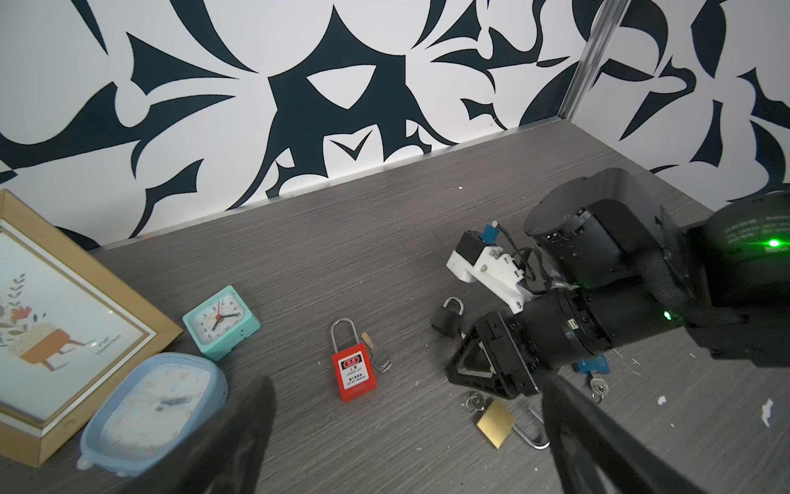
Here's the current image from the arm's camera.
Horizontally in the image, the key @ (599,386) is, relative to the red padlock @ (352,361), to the right.
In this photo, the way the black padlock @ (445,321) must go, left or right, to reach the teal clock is left.
